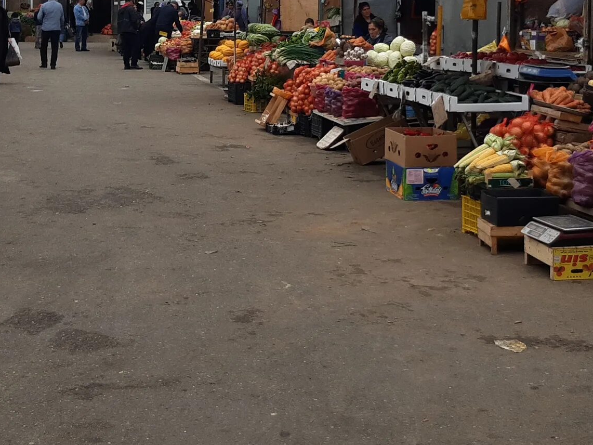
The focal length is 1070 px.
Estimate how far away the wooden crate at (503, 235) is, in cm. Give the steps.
Edge pixels: (477, 235), (523, 235)
Actual size ~ 34.0 cm
Size in the image = 523 - 477 = 46 px
Depth = focal length * actual size / size in the image = 1070 * 34.0 / 46 = 790.9 cm
